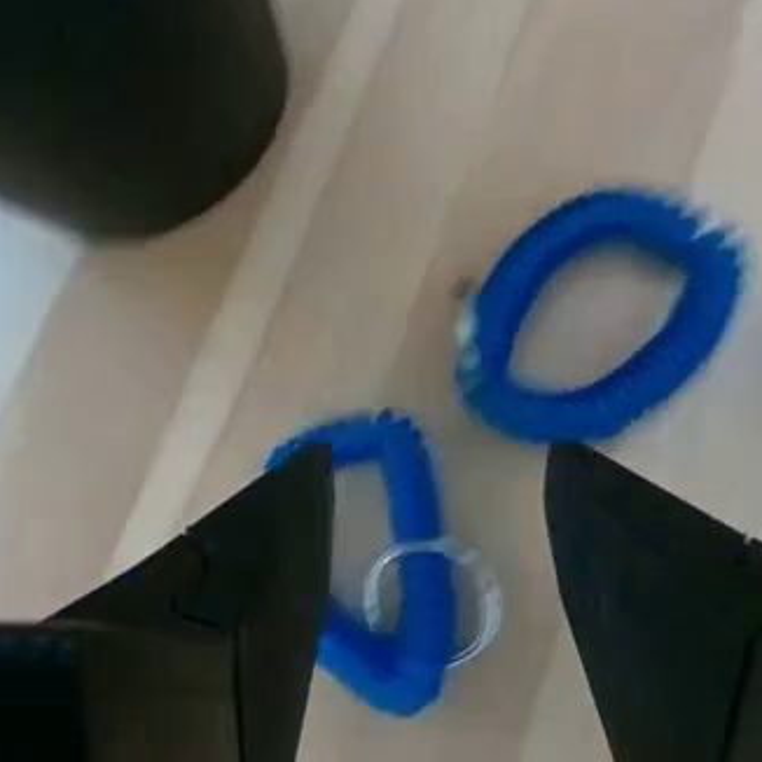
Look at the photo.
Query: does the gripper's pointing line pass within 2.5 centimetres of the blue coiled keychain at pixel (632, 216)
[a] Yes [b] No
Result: [b] No
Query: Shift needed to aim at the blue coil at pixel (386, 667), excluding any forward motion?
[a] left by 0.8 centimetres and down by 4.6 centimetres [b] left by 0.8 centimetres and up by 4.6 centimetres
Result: [a] left by 0.8 centimetres and down by 4.6 centimetres
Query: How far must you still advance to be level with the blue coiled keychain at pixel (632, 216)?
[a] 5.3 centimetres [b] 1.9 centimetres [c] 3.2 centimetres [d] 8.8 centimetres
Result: [a] 5.3 centimetres
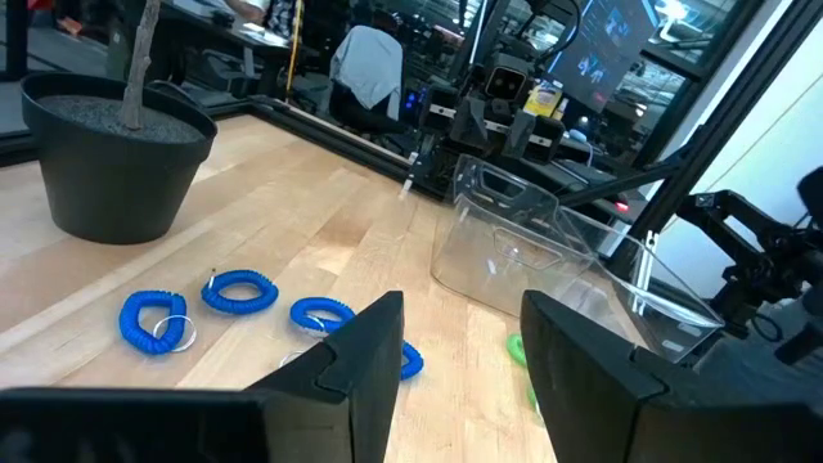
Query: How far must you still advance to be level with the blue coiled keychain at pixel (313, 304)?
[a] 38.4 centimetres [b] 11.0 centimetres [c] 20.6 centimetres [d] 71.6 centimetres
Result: [c] 20.6 centimetres
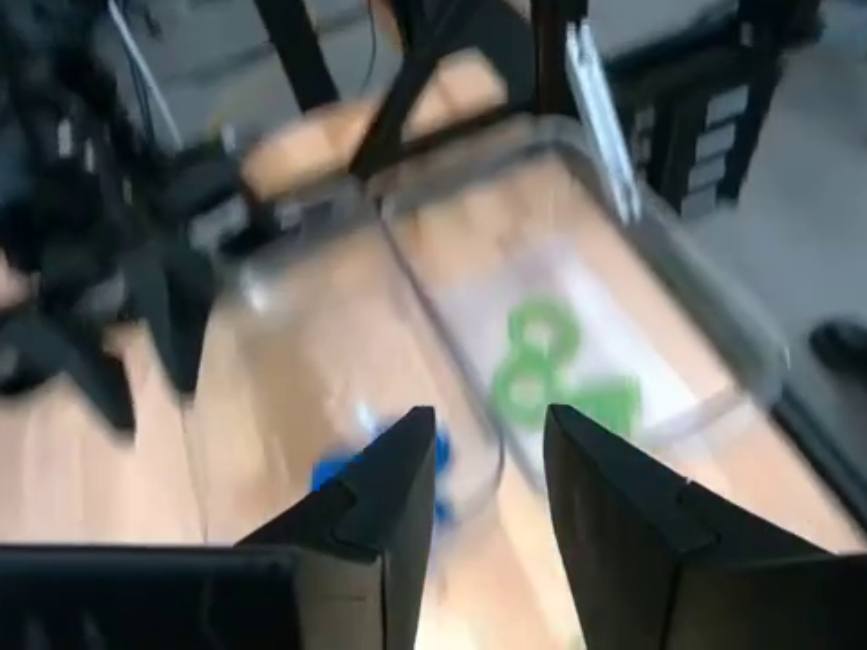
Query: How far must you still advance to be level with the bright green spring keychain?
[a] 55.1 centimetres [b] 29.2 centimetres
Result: [b] 29.2 centimetres
